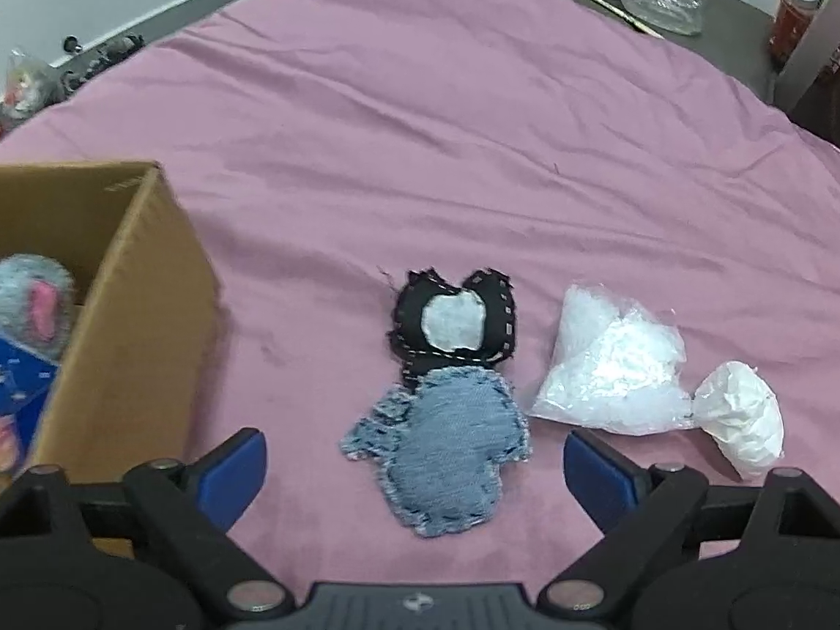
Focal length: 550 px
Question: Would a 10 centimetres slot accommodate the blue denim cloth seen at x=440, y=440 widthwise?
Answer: yes

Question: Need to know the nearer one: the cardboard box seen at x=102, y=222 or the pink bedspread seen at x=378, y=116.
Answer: the cardboard box

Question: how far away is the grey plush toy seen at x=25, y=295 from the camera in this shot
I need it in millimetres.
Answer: approx. 184 millimetres

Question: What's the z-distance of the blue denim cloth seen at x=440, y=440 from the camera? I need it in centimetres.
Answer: approx. 19.6 centimetres

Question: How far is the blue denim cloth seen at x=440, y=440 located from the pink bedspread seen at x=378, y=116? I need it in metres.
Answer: approx. 0.228 metres

